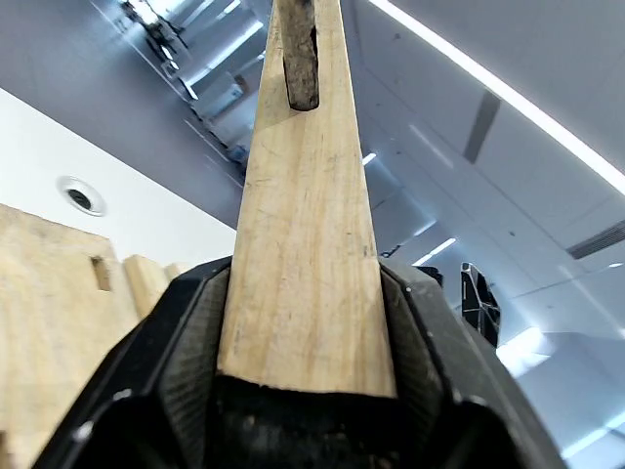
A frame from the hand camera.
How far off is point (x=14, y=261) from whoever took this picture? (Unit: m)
0.210 metres
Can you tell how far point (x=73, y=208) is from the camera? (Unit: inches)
13.4 inches
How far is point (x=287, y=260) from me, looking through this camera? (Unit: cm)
8.1 centimetres
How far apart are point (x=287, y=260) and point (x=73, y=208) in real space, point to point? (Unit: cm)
37.6 centimetres
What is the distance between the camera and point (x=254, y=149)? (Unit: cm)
10.4 centimetres
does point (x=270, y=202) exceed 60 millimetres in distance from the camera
Yes
